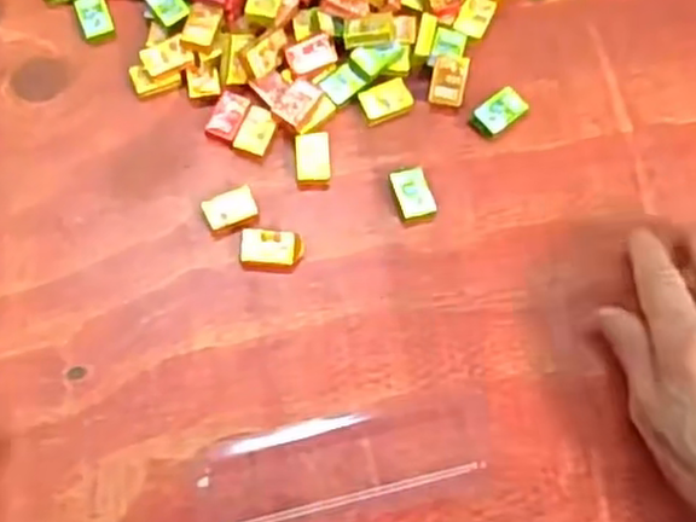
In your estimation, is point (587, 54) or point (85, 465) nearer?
point (85, 465)

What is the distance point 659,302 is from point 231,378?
193 millimetres

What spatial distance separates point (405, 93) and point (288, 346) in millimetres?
147

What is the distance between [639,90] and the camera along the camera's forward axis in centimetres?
46.1

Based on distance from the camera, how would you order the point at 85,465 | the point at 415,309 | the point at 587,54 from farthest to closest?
the point at 587,54 > the point at 415,309 > the point at 85,465

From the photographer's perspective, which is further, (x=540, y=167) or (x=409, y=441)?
(x=540, y=167)

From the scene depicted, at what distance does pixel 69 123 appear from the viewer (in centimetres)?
42.9

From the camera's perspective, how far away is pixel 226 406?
390 millimetres

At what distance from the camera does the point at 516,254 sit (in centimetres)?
42.2

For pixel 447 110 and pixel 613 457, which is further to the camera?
pixel 447 110

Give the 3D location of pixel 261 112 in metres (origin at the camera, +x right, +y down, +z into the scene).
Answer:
(-0.045, -0.077, 0.432)

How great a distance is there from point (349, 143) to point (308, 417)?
0.144m

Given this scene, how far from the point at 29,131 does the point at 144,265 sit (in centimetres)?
9.9

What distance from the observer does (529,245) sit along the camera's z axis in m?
0.423

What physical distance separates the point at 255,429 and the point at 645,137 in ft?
0.820

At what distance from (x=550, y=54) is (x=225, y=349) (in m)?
0.235

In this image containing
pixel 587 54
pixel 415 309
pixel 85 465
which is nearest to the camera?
pixel 85 465

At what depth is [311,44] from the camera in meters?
0.431

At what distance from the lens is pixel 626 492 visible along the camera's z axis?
1.290ft

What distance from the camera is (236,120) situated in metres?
0.428

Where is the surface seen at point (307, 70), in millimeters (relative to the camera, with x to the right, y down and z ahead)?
(-21, -99, 433)

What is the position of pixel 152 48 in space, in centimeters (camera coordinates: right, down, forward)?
(-10.2, -11.1, 42.9)

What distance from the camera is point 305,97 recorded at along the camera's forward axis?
426 millimetres
